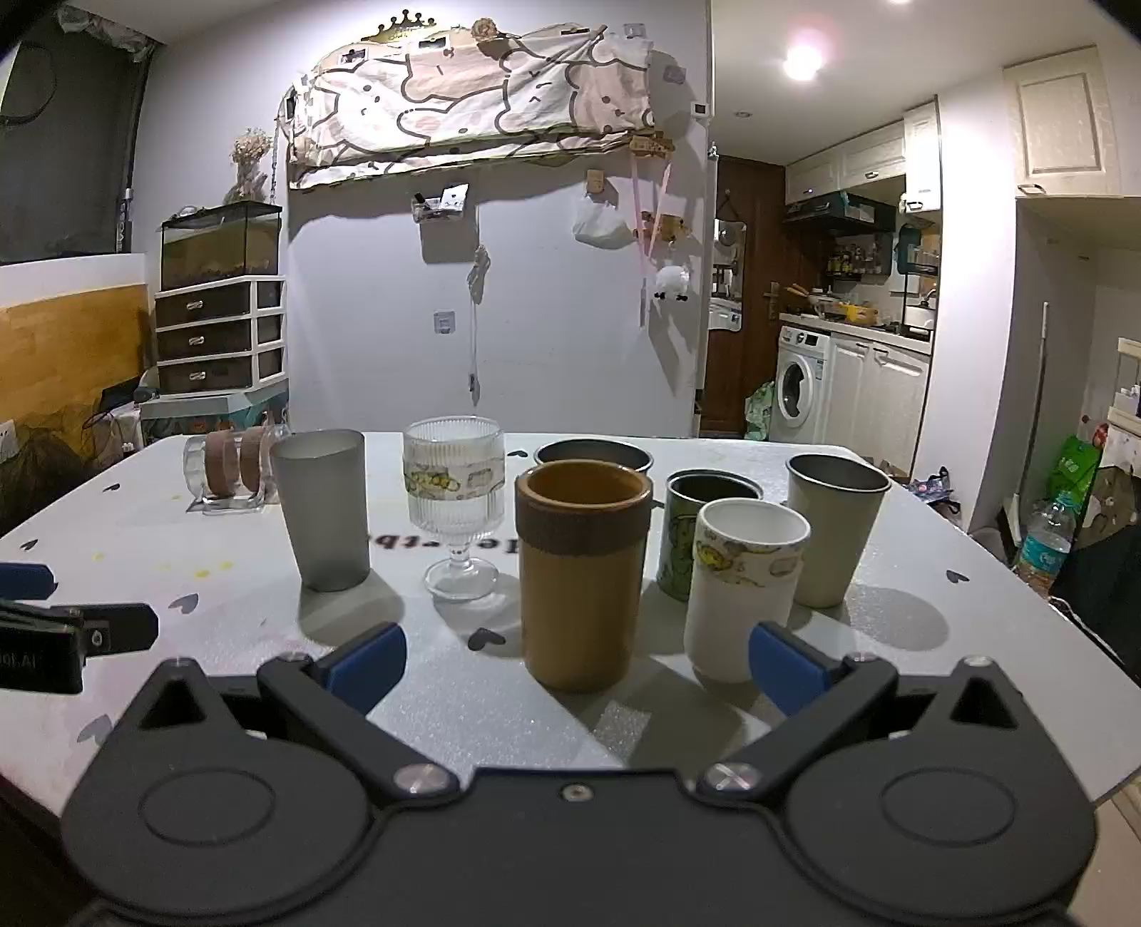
Q: Suppose the tan cup at (x=580, y=513) slid a tiny bit right within the picture. Would its on-screen distance from the beige cup at (x=838, y=493) grow?
A: no
Q: From the camera's view, which way should the tan cup at (x=580, y=513) be slid if it is meant to get closer to the beige cup at (x=838, y=493) sideways: left or right?
A: right
